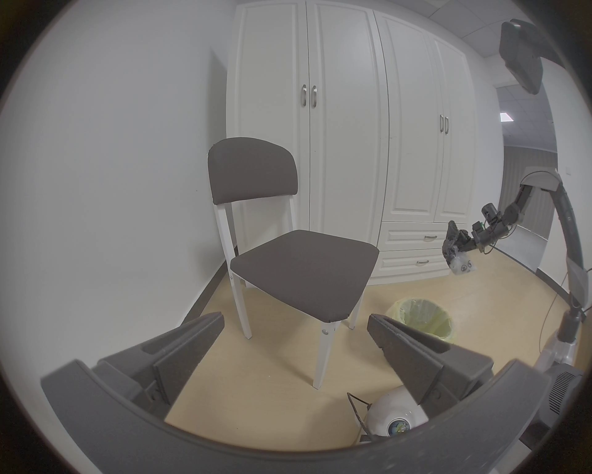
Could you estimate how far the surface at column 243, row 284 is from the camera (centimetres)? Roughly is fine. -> 102 centimetres
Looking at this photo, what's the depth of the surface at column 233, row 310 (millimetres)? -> 809 millimetres
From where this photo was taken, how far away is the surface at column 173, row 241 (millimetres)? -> 600 millimetres
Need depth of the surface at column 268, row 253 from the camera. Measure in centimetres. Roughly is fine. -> 50 centimetres
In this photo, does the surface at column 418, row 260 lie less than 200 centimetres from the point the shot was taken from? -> yes
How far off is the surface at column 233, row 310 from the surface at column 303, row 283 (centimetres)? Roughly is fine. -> 65 centimetres
